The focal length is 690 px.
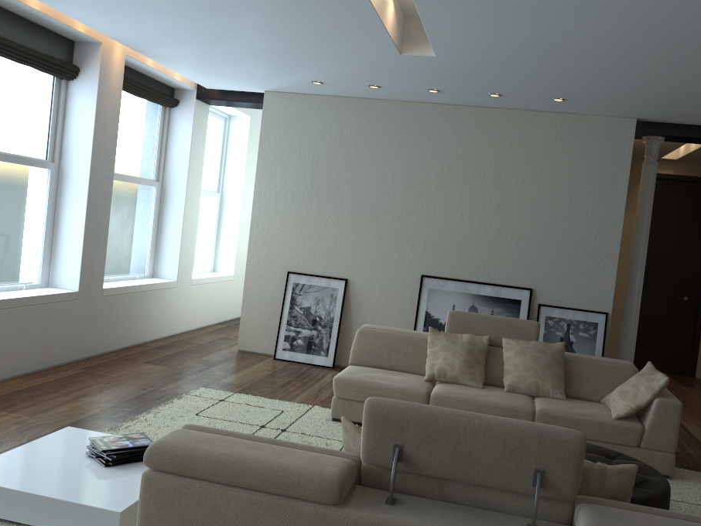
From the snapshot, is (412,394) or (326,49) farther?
(326,49)

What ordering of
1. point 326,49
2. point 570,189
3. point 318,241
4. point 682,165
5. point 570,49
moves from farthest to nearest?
point 682,165 > point 318,241 > point 570,189 > point 326,49 > point 570,49

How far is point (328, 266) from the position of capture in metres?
7.69

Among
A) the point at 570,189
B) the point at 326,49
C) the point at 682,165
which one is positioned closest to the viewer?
the point at 326,49

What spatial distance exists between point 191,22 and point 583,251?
4.40 m

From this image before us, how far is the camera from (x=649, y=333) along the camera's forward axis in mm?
9763

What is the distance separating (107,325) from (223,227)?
3372 millimetres

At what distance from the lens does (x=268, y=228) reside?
25.7 ft

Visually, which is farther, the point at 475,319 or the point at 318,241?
the point at 318,241

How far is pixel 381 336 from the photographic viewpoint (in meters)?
5.97

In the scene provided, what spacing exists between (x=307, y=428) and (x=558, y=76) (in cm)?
349

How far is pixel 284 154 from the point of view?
25.5ft

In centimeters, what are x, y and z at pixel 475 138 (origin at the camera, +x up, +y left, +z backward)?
(133, -133, -729)

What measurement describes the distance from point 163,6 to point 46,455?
125 inches

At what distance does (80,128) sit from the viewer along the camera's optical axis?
6.46 m

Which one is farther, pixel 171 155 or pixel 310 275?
pixel 171 155

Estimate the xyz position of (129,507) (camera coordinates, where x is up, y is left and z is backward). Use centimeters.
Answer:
(-111, 100, -315)

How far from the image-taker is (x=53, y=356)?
627cm

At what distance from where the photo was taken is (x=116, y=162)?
7506 mm

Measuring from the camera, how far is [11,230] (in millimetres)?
6028

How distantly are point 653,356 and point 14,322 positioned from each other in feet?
27.0

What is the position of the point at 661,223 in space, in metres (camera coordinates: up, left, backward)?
(0.57, -4.42, -9.69)

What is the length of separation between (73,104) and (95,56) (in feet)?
1.64
